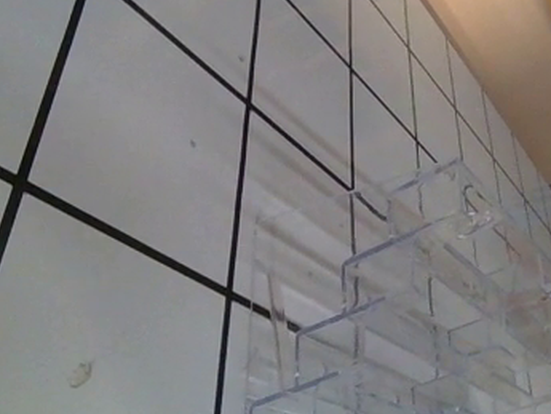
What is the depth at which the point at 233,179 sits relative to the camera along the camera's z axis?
0.936 feet

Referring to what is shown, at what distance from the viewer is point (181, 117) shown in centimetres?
26.6

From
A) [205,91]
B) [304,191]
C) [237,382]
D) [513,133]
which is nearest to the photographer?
[237,382]

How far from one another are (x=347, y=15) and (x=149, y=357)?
314mm

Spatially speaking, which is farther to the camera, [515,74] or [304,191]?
[515,74]

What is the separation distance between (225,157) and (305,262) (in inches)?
2.72

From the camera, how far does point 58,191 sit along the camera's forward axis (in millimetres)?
205

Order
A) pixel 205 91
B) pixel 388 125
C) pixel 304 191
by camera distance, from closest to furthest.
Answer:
1. pixel 205 91
2. pixel 304 191
3. pixel 388 125

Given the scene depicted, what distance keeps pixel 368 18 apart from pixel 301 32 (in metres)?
0.124

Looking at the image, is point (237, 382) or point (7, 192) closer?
point (7, 192)

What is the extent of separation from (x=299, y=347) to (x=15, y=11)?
0.596 ft

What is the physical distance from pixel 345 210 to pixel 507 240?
31.2cm

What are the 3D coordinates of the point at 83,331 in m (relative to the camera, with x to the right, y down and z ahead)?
(-0.059, 0.038, 0.200)

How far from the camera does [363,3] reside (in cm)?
48.2

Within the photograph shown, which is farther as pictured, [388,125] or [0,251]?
[388,125]

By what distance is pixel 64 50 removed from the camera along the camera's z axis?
223mm

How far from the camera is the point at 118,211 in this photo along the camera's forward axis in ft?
0.734

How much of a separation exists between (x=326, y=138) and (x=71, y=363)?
216 millimetres

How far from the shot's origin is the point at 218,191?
0.897ft

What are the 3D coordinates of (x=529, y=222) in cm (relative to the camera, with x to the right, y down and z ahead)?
(29.6, 1.8, 73.0)

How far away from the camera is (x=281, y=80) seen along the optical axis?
0.344 m

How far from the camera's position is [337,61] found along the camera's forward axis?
1.352ft

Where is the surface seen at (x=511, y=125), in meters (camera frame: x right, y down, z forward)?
(0.318, -0.110, 0.835)
